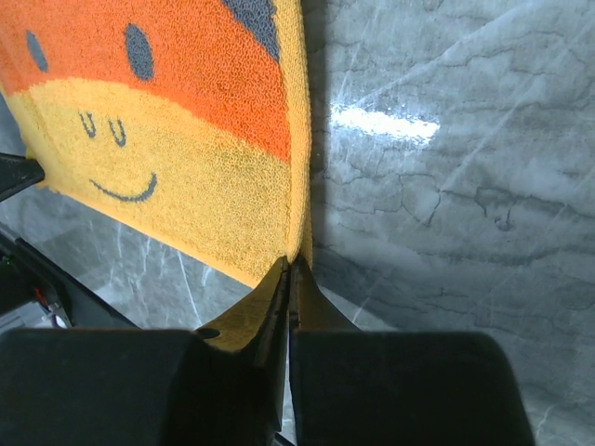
Question: Say whether pixel x=248, y=244 sits closer to the lens than pixel x=486, y=328 does. Answer yes or no.
Answer: No.

Question: What distance is pixel x=248, y=128 from the camera at? Report lengths in meters. Roughly is fine. Number only.
Answer: 0.13

Question: Which would the camera see as farther away: pixel x=508, y=58 or pixel x=337, y=72?
Answer: pixel x=337, y=72

